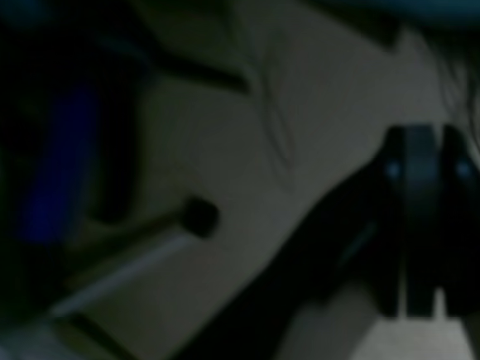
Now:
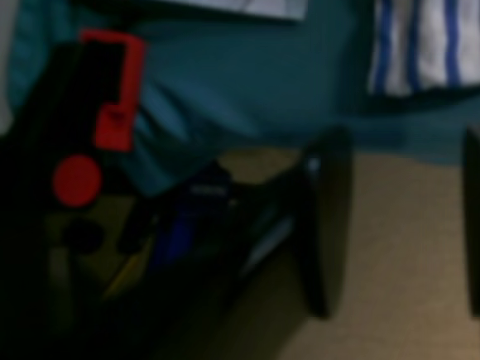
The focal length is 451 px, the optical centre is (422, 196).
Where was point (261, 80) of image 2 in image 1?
out of view
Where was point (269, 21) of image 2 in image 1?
out of view
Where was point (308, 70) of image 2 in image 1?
out of view
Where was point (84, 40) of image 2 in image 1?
out of view
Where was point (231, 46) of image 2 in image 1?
out of view
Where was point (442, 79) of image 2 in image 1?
out of view
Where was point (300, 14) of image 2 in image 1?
out of view
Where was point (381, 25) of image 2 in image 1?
out of view
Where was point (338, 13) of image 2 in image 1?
out of view
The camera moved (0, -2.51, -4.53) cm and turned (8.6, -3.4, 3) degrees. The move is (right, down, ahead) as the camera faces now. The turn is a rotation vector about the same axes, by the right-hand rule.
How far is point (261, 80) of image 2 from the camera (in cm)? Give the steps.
Same point in image 1: out of view, so can't triangulate
Depth ~ 21.2 cm
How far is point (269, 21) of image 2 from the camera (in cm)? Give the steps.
Same point in image 1: out of view, so can't triangulate
Depth ~ 21.4 cm
